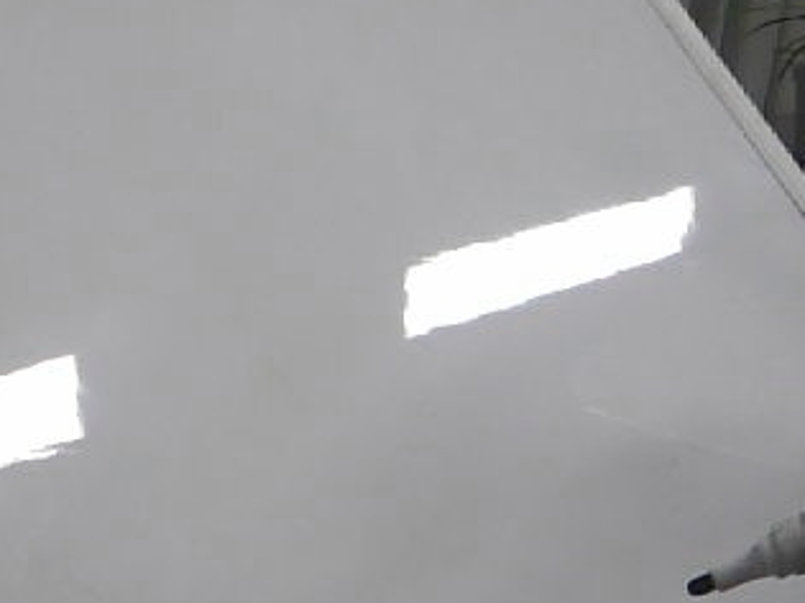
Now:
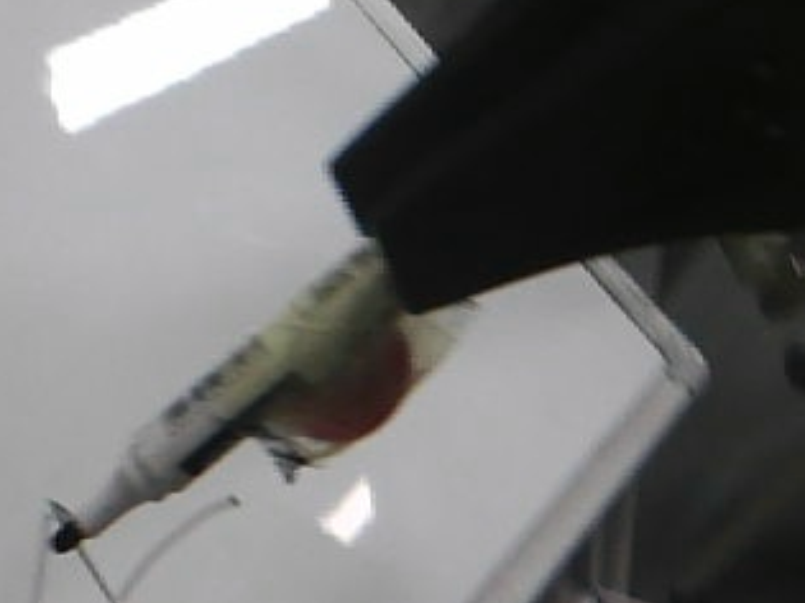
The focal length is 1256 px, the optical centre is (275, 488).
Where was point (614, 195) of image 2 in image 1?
moved
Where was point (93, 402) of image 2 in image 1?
[502, 506]
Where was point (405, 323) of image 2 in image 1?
moved
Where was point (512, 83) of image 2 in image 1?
moved
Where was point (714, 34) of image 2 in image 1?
moved
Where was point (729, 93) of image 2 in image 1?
moved
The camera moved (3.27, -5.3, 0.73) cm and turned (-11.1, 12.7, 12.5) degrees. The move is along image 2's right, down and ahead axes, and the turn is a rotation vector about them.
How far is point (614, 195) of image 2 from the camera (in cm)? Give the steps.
In image 1: it moved, so can't triangulate
Depth by eye ≈ 20.8 cm
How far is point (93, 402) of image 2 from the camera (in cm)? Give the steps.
In image 1: (502, 506)
Lens distortion: small
Corrected for the turn = (502, 506) rotated by (11.1, -12.7, -12.5) degrees = (196, 243)
Parallax in y = 243 − 402 = -159 px
Pixels from centre = 243 − 488 = -245 px
Depth = (focal length × move down − pixels from centre × move ahead) ÷ parallax = (1256 × (-5.3) − (-245) × 0.73) ÷ (-159) = (-6656.8 − (-178.85)) ÷ (-159) = -6477.95 ÷ (-159) = 40.7 cm
